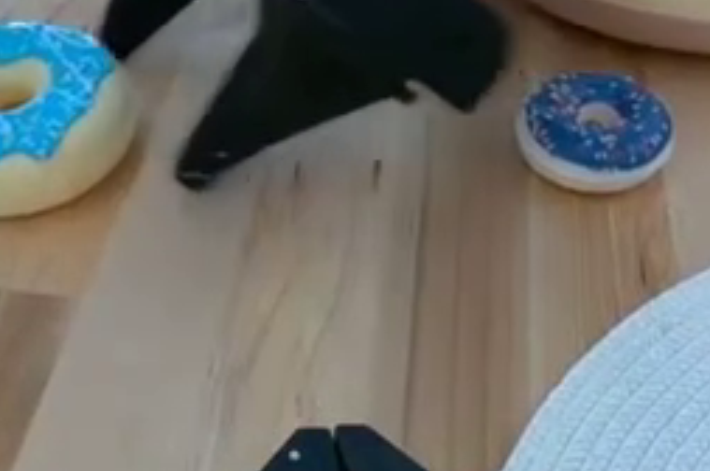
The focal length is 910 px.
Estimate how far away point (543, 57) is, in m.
0.340
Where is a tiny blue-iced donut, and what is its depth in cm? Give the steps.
Pixel: (596, 124)
Endpoints: (517, 133), (672, 133)
Apparent span = 672 − 517 = 155 px
True span ≈ 4.8 cm
Depth = focal length × true span / apparent span = 910 × 4.8 / 155 = 28.2 cm
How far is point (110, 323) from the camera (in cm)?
26.4
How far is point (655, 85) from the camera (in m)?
0.327
